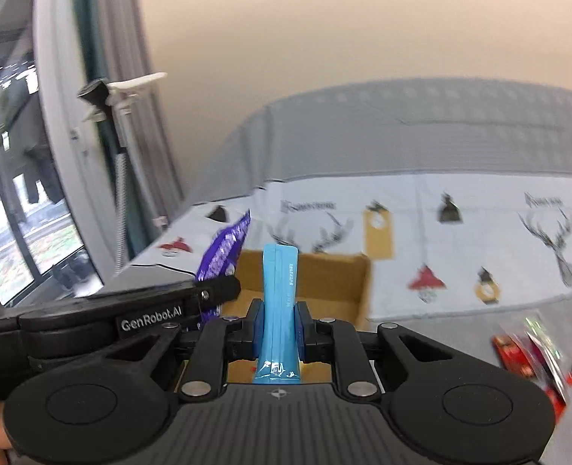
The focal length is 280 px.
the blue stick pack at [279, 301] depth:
5.4 in
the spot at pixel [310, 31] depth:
28.6 in
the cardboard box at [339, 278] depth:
19.4 in
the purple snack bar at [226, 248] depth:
8.6 in
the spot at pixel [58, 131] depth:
31.0 in
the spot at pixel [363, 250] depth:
22.7 in
